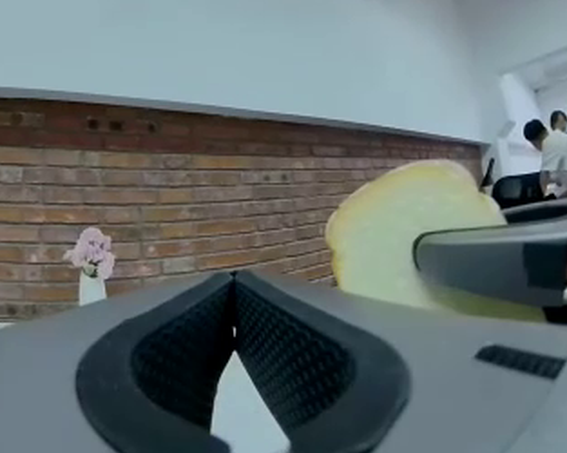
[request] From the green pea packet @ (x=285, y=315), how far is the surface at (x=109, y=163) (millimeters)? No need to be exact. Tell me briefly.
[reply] I'd need a view that shows the green pea packet, and this one doesn't.
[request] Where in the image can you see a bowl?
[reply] I can't spot any bowl.
